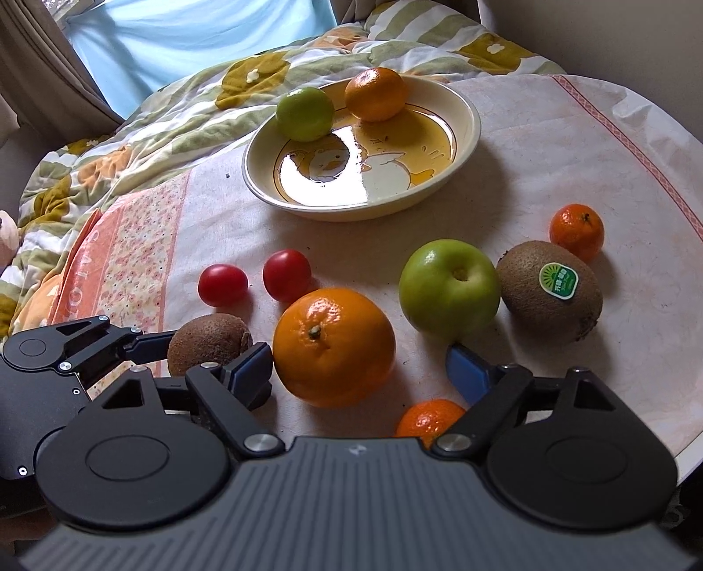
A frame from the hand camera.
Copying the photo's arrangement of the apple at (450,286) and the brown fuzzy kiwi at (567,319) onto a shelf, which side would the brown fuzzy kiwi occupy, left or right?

Right.

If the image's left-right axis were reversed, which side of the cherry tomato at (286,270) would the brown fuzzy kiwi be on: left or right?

Left.

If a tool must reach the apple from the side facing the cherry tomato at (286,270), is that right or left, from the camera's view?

Left.

